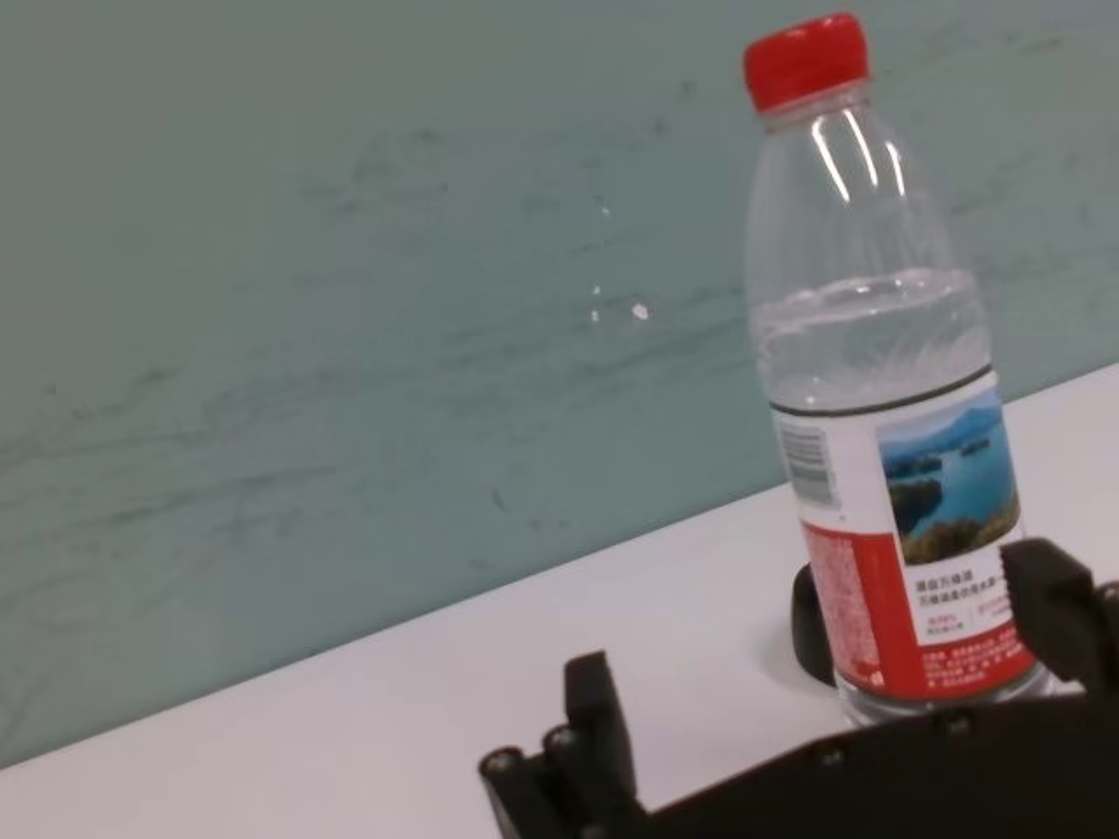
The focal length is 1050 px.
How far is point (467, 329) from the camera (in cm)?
55.2
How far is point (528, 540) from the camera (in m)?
0.582
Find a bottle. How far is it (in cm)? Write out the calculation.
Pixel: (868, 322)
Opposite edges: (767, 392), (989, 343)
Span in pixels = sqrt((989 - 767)^2 + (392 - 343)^2) = 227 px
Actual span: about 6.1 cm
Depth = focal length * actual span / span in pixels = 1050 * 6.1 / 227 = 28.2 cm
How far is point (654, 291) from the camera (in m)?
0.580
